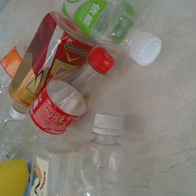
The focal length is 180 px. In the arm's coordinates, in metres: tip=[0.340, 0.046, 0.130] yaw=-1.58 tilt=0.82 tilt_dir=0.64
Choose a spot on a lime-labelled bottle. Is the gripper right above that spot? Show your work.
Lime-labelled bottle: at (104, 17)
Where the gripper would land: (181, 146)
Error right in the picture ≈ -0.057 m
Error up in the picture ≈ 0.136 m
Picture right, in the arm's axes = (cos(yaw), sin(yaw)) = (cos(-1.58), sin(-1.58)) = (-0.009, -1.000)
Picture up, in the arm's axes = (-sin(yaw), cos(yaw)) = (1.000, -0.009)
Move = error right · picture right + error up · picture up = -0.057 · (-0.009, -1.000) + 0.136 · (1.000, -0.009) = (0.137, 0.056) m
New position = tip + move = (0.340, 0.046) + (0.137, 0.056) = (0.477, 0.102) m
Length of the move = √(0.137² + 0.056²) = 0.148 m
Lined up (within 0.02 m)? 0.148 ≥ 0.02, so no
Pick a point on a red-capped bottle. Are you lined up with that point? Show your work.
Red-capped bottle: at (100, 61)
Where the gripper would land: (181, 146)
Error right in the picture ≈ -0.073 m
Error up in the picture ≈ 0.095 m
Picture right, in the arm's axes = (cos(yaw), sin(yaw)) = (cos(-1.58), sin(-1.58)) = (-0.009, -1.000)
Picture up, in the arm's axes = (-sin(yaw), cos(yaw)) = (1.000, -0.009)
Move = error right · picture right + error up · picture up = -0.073 · (-0.009, -1.000) + 0.095 · (1.000, -0.009) = (0.096, 0.072) m
New position = tip + move = (0.340, 0.046) + (0.096, 0.072) = (0.436, 0.118) m
Length of the move = √(0.096² + 0.072²) = 0.120 m
Lined up (within 0.02 m)? 0.120 ≥ 0.02, so no
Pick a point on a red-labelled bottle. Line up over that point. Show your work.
Red-labelled bottle: at (56, 108)
Where the gripper would land: (181, 146)
Error right in the picture ≈ -0.130 m
Error up in the picture ≈ 0.044 m
Picture right, in the arm's axes = (cos(yaw), sin(yaw)) = (cos(-1.58), sin(-1.58)) = (-0.009, -1.000)
Picture up, in the arm's axes = (-sin(yaw), cos(yaw)) = (1.000, -0.009)
Move = error right · picture right + error up · picture up = -0.130 · (-0.009, -1.000) + 0.044 · (1.000, -0.009) = (0.045, 0.130) m
New position = tip + move = (0.340, 0.046) + (0.045, 0.130) = (0.385, 0.176) m
Length of the move = √(0.045² + 0.130²) = 0.138 m
Lined up to begin with (within 0.02 m)? 0.138 ≥ 0.02, so no
